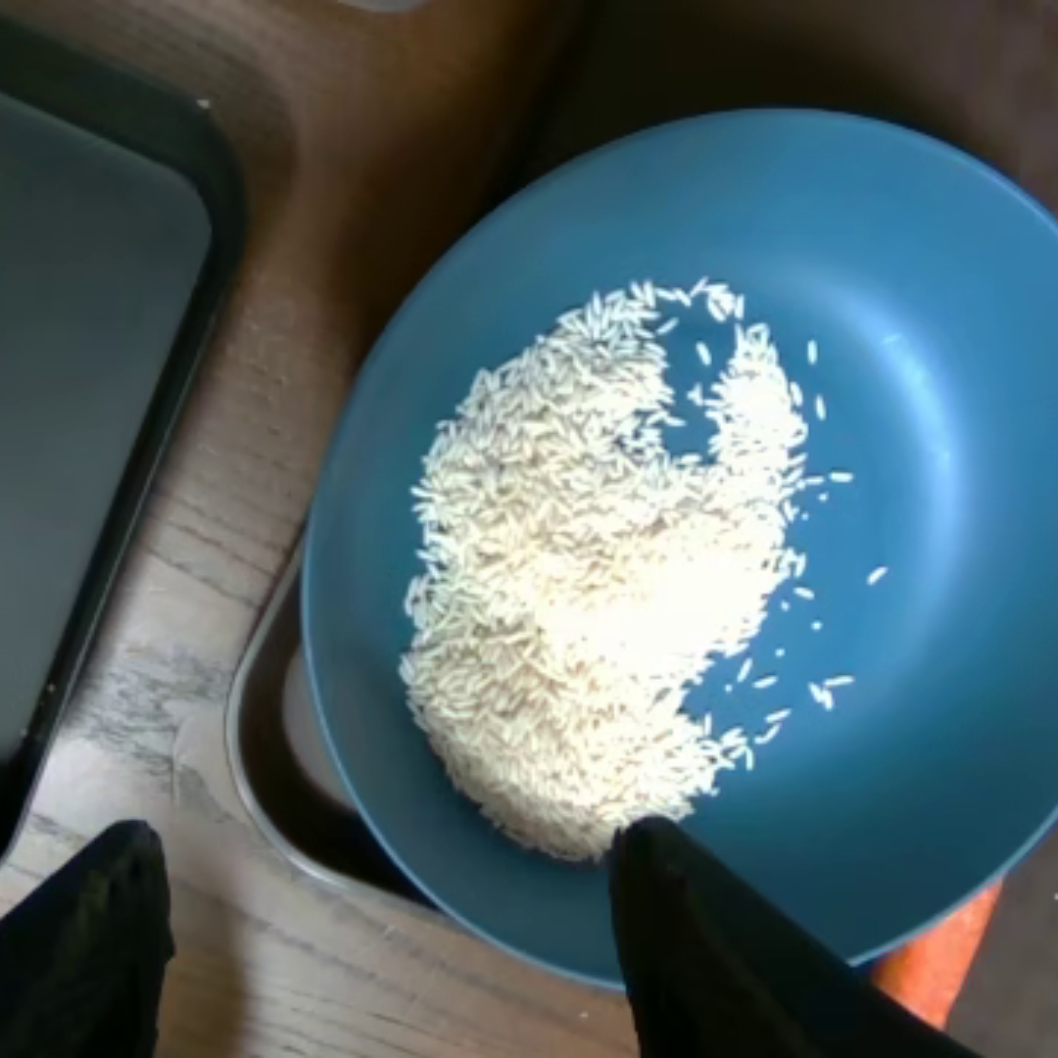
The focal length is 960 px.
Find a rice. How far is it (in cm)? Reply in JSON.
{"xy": [603, 553], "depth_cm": 24.6}
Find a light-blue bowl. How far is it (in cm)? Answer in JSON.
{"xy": [897, 260], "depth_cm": 22.4}
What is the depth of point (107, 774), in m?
0.253
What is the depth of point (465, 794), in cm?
24.7
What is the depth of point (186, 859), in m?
0.260
